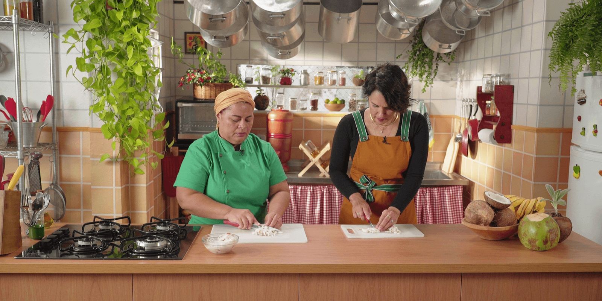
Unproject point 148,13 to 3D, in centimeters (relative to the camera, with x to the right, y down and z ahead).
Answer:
(-91, -82, 297)

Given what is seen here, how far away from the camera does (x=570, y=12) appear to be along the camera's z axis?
2264 mm

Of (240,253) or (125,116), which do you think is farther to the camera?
(125,116)

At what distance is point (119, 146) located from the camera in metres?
3.21

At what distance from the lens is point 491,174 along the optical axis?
3854 mm

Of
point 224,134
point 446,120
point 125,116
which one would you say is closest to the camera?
point 224,134

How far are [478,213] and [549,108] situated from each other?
1.54 metres

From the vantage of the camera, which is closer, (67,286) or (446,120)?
(67,286)

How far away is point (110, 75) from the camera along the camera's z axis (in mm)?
2982

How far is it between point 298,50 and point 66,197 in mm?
2272

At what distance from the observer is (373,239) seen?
206 centimetres

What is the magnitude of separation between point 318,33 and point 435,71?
1095mm

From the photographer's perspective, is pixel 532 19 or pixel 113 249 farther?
pixel 532 19

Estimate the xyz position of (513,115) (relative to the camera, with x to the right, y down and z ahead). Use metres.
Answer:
(1.50, -0.24, 3.51)

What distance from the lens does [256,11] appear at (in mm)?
3467

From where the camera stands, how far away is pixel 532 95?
324 cm

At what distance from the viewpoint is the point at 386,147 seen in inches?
102

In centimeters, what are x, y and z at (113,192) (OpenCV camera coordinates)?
(-123, 27, 326)

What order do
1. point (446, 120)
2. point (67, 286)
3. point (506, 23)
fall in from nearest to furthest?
point (67, 286), point (506, 23), point (446, 120)

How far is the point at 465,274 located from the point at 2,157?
219 centimetres

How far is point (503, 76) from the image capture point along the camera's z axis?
3631mm

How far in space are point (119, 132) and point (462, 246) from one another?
215 cm

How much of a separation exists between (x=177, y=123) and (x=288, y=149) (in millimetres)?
967
